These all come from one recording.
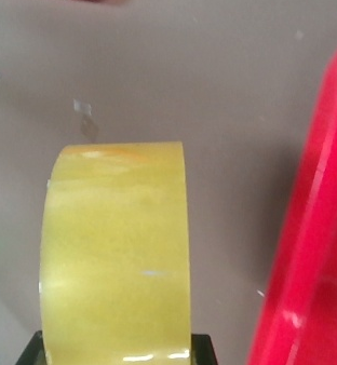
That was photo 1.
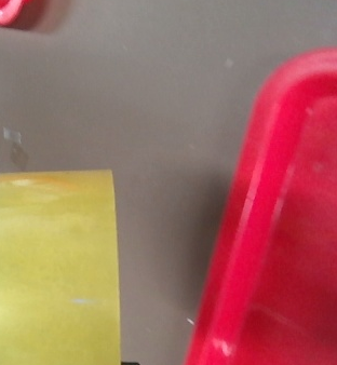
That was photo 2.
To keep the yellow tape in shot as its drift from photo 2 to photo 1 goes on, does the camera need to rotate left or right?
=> right
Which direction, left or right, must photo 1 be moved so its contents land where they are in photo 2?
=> left
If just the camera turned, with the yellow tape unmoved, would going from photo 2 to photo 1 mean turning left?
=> yes
